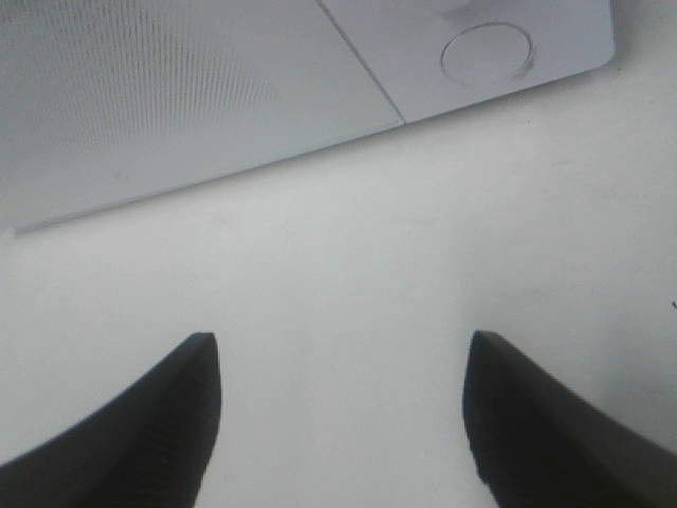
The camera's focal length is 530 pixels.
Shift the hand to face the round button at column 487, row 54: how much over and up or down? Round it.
right: 0.06m, up: 0.06m
